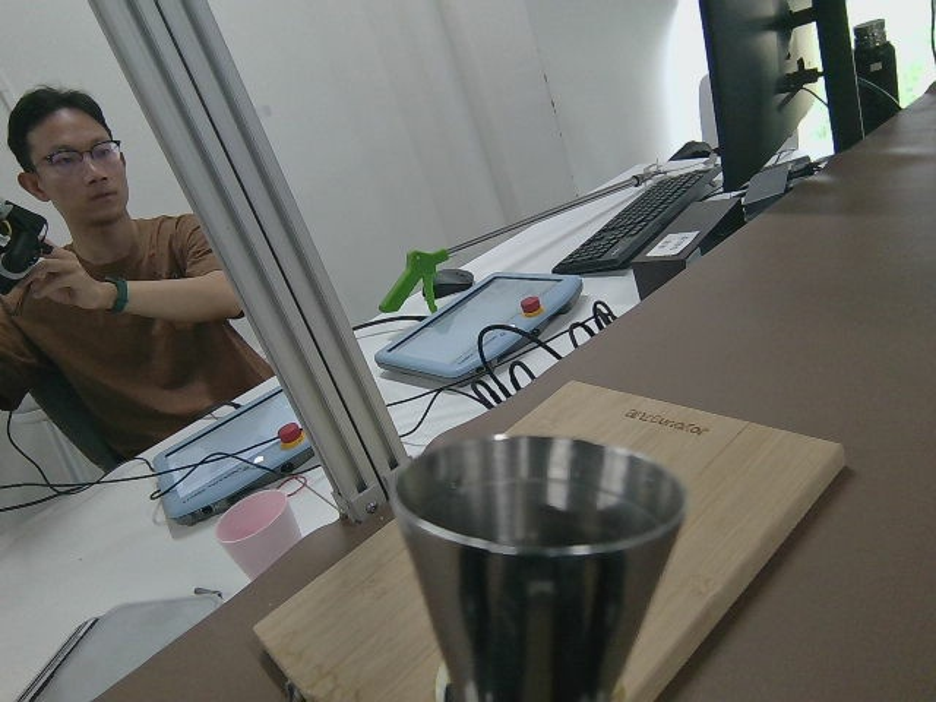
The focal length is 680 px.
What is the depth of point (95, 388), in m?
1.344
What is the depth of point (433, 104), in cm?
260.3
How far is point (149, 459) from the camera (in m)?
1.080
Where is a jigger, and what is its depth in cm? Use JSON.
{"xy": [541, 537], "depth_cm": 11.9}
